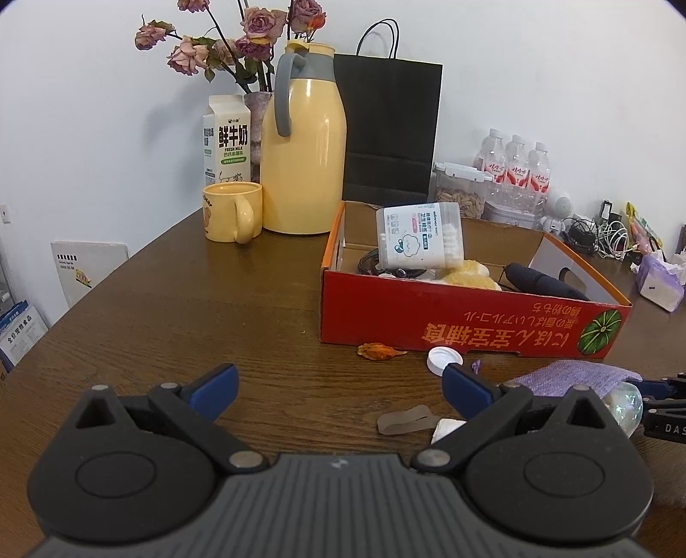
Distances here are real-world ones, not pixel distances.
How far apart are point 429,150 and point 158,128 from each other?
0.67 m

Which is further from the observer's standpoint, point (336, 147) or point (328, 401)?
point (336, 147)

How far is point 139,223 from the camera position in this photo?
2.575 feet

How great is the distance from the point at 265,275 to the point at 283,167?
0.600 feet

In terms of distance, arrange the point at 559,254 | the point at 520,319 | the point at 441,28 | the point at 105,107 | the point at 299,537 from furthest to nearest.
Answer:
the point at 105,107 > the point at 441,28 > the point at 559,254 > the point at 520,319 > the point at 299,537

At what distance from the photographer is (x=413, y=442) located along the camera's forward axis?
0.633 ft

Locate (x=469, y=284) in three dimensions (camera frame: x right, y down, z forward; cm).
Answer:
(11.5, -0.2, 27.2)

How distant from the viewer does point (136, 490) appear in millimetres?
41

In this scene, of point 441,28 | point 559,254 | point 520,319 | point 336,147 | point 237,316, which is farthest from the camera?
point 441,28

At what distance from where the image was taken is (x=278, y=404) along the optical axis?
0.705 feet

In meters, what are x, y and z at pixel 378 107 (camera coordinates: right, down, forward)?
(0.070, -0.340, 0.538)

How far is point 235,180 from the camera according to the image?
55.7cm

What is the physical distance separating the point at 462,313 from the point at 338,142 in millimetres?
352

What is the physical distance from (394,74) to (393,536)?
646mm

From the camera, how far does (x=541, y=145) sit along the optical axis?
603mm

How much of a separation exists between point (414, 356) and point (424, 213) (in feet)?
0.45

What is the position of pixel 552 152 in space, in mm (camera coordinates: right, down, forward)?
(535, -340, 630)

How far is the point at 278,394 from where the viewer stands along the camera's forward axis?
0.734 ft

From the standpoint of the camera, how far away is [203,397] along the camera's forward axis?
102mm

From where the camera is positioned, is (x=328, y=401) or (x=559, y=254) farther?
(x=559, y=254)

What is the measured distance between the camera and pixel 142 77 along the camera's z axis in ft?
1.93

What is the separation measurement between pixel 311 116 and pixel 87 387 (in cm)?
44.0

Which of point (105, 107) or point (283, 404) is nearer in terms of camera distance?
point (283, 404)
